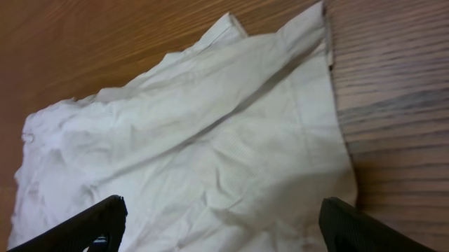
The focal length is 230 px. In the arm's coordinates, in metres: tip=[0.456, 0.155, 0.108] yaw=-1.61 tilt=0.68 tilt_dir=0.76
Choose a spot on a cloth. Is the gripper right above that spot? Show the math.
Cloth: pixel (209, 141)
Going straight down, the gripper lands at: (289, 169)
Gap right in the image: about -0.073 m
Gap up in the image: about 0.022 m
Image right, in the arm's axes = (cos(yaw), sin(yaw)) = (cos(-1.61), sin(-1.61)) = (-0.039, -0.999)
Image up, in the arm's axes = (-sin(yaw), cos(yaw)) = (0.999, -0.039)
Move = gap right * image right + gap up * image up = -0.073 * (-0.039, -0.999) + 0.022 * (0.999, -0.039) = (0.025, 0.072) m
Target = tip + move = (0.456, 0.155) + (0.025, 0.072) = (0.481, 0.227) m
Distance to move = sqrt(0.025^2 + 0.072^2) = 0.076 m
Lined up (within 0.02 m)? 0.076 >= 0.02, so no
